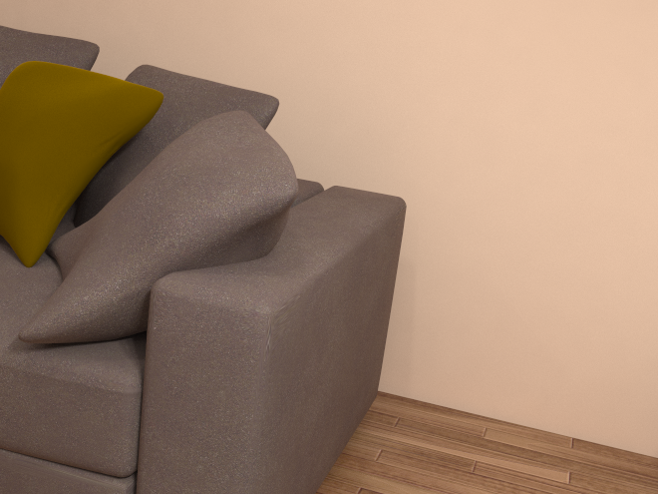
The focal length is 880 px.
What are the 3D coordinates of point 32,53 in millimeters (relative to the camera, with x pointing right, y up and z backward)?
(-907, 590, -2721)

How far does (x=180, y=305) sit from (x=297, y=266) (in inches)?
12.2

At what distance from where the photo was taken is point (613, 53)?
272 centimetres

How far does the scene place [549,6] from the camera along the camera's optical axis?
2744 millimetres

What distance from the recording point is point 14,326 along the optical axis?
190 cm

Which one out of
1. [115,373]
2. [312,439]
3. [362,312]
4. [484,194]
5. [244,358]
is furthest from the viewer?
[484,194]

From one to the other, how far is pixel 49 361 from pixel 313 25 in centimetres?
160

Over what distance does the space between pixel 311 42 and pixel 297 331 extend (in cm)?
144

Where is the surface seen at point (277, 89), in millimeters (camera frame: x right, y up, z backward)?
(-176, 536, -3048)

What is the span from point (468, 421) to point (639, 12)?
141cm

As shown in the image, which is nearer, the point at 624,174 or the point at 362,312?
the point at 362,312

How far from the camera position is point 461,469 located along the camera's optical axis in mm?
2688

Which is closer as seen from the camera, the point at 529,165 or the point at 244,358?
the point at 244,358

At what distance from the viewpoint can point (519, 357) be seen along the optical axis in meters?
3.00

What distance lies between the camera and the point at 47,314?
1.74 metres

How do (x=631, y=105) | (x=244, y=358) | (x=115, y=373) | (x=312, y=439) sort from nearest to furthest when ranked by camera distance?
(x=244, y=358)
(x=115, y=373)
(x=312, y=439)
(x=631, y=105)

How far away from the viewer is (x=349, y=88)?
2976 millimetres

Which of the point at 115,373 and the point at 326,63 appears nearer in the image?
the point at 115,373

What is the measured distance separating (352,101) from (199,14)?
0.61m

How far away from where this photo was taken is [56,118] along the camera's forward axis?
227 centimetres

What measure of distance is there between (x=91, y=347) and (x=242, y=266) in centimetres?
37

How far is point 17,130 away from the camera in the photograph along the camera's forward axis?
2283 mm

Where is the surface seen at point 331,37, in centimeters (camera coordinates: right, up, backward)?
(1, 69, -296)
